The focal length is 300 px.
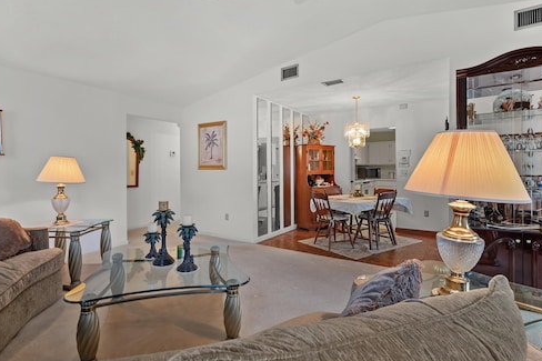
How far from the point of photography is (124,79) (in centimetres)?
392

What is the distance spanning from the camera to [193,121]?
17.7ft

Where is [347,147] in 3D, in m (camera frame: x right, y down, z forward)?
(1.66, -0.75, 6.75)

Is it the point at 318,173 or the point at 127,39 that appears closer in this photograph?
the point at 127,39

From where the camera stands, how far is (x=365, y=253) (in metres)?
4.29

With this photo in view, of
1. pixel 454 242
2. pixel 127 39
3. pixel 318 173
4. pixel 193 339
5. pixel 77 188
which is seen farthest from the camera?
pixel 318 173

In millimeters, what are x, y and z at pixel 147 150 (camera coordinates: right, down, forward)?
(-2539, -620, 5997)

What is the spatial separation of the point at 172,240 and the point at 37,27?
328cm

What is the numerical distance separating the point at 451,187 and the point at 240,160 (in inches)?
152

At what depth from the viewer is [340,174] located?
6.86m

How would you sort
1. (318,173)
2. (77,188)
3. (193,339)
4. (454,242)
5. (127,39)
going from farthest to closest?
(318,173) → (77,188) → (127,39) → (193,339) → (454,242)

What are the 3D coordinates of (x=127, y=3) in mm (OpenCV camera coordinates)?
(-1236, -1515, 2433)

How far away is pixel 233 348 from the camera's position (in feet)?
1.68

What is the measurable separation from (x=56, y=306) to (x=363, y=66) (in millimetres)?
4014

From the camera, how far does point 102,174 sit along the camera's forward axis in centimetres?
425

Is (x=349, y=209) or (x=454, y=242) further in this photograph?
(x=349, y=209)

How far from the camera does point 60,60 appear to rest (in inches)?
126

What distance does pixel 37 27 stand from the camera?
2.55 metres

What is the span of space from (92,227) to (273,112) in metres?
3.49

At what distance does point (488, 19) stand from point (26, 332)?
4673 millimetres

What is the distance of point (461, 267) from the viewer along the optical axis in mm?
1474

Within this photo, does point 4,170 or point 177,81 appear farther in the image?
point 177,81

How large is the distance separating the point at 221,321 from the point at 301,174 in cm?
379
